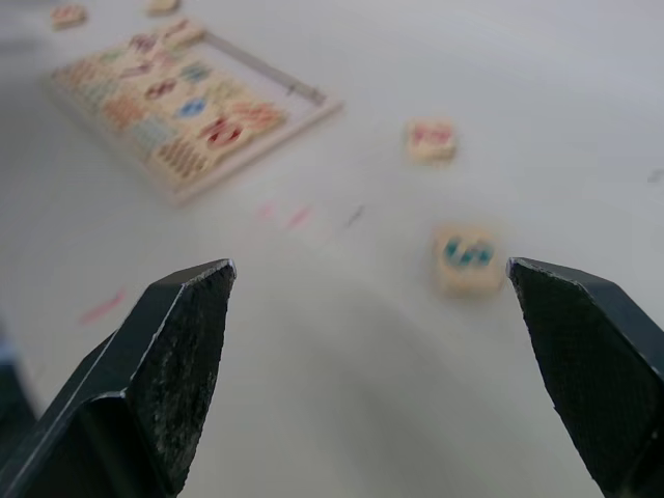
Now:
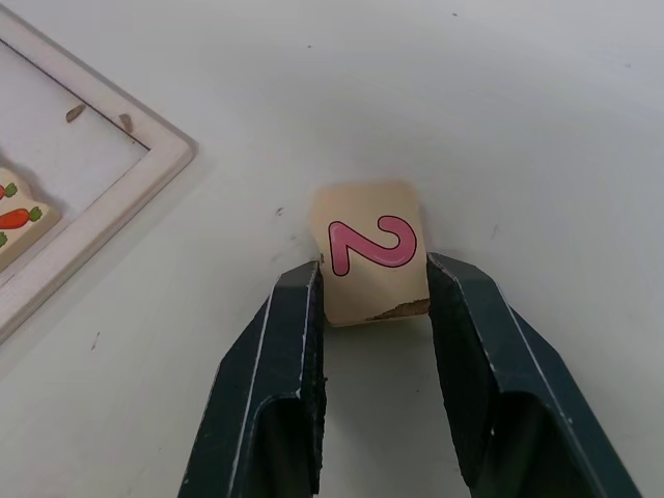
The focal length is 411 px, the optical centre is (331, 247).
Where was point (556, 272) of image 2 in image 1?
[487, 164]
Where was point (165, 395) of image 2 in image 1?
[316, 187]
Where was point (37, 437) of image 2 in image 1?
[265, 195]
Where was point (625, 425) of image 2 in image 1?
[508, 207]
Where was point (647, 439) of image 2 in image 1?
[517, 212]
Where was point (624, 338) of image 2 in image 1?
[514, 185]
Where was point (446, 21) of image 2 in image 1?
[448, 82]
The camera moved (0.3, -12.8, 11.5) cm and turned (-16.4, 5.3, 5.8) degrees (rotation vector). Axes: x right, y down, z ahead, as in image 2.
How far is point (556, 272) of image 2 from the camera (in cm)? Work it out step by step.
Same point in image 1: (487, 164)
Lens distortion: small
Corrected for the turn = (487, 164) rotated by (16.4, -5.3, -5.8) degrees = (443, 20)
Parallax in y = 20 − 272 = -252 px
Pixels from centre = 20 − 247 = -227 px
Depth = (focal length × move down − pixels from centre × move ahead) / parallax = (411 × (-12.8) − (-227) × 11.5) / (-252) = (-5260.8 − (-2610.5)) / (-252) = -2650.3 / (-252) = 10.5 cm
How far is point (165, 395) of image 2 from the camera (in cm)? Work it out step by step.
Same point in image 1: (316, 187)
Lens distortion: small
Corrected for the turn = (316, 187) rotated by (16.4, -5.3, -5.8) degrees = (261, 61)
Parallax in y = 61 − 395 = -334 px
Pixels from centre = 61 − 247 = -186 px
Depth = (focal length × move down − pixels from centre × move ahead) / parallax = (411 × (-12.8) − (-186) × 11.5) / (-334) = (-5260.8 − (-2139)) / (-334) = -3121.8 / (-334) = 9.3 cm
